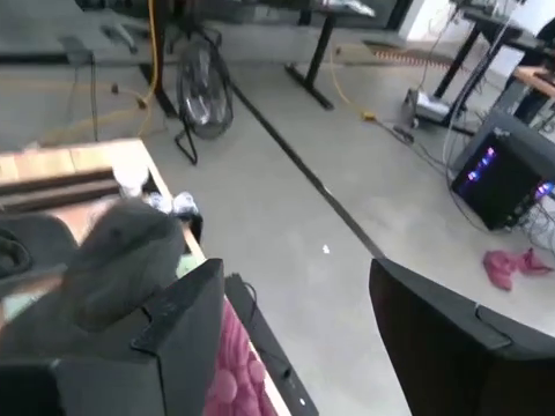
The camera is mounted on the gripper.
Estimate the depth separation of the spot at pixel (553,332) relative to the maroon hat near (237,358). 1.77 m.
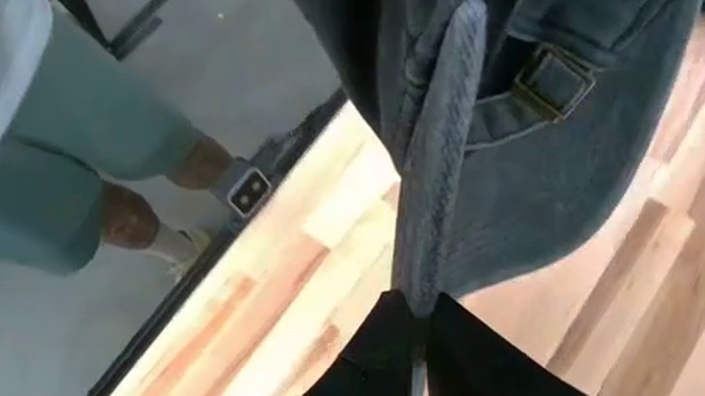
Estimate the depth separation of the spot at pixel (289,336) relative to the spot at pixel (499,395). 0.41 m.
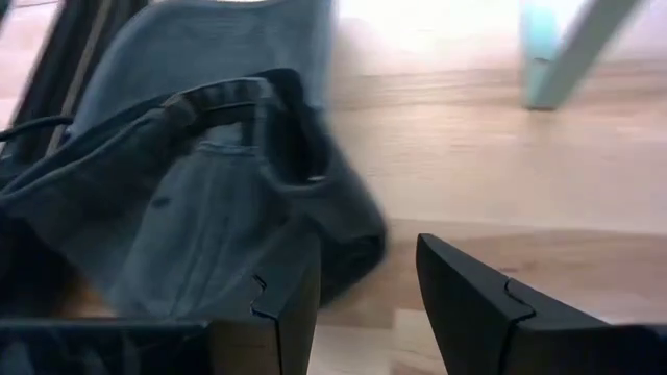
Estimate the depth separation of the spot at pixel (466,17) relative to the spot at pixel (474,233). 0.04 m.
